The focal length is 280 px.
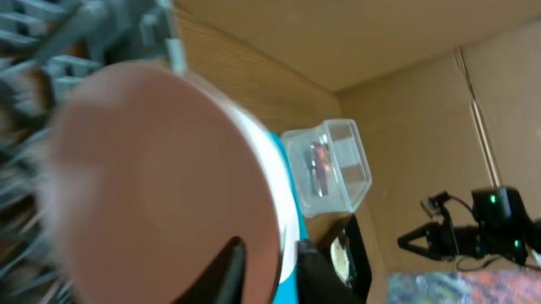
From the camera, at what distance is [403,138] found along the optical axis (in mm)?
1099

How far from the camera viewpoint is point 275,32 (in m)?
0.530

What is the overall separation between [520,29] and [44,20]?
4.189ft

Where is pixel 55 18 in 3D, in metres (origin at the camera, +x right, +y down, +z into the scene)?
(-0.174, -0.109, 0.219)

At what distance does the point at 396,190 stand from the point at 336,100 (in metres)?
0.447

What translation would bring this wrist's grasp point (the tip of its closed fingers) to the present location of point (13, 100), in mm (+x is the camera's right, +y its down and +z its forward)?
(-177, -70, 93)

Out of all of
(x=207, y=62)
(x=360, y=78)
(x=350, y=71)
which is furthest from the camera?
(x=360, y=78)

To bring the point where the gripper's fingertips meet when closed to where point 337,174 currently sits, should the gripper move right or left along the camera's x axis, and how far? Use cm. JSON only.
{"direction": "right", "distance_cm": 12.4}

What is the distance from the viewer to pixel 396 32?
0.676m

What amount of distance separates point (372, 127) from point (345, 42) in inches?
22.50

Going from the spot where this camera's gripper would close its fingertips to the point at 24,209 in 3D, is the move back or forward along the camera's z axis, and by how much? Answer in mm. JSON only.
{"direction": "forward", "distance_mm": 87}

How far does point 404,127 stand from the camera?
1.095m

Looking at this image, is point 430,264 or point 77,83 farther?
point 430,264

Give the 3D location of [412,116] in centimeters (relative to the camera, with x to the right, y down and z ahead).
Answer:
(55.8, -14.6, 108.0)

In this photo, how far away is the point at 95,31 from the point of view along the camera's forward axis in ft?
0.771

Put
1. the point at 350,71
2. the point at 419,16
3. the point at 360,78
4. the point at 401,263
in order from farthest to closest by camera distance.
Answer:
the point at 401,263 → the point at 360,78 → the point at 350,71 → the point at 419,16

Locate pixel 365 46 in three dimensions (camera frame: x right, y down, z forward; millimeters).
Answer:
(246, -280, 716)

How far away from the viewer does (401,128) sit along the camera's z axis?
3.613 feet

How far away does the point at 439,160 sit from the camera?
1.049 meters

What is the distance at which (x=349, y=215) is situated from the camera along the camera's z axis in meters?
0.758

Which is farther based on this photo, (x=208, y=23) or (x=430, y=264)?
(x=430, y=264)

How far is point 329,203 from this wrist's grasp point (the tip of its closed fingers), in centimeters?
46.4

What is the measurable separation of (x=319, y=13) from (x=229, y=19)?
16.6 centimetres

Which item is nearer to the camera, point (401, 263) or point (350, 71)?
point (350, 71)

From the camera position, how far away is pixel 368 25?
600 millimetres

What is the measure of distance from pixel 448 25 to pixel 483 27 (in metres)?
0.178

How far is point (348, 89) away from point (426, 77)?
0.960ft
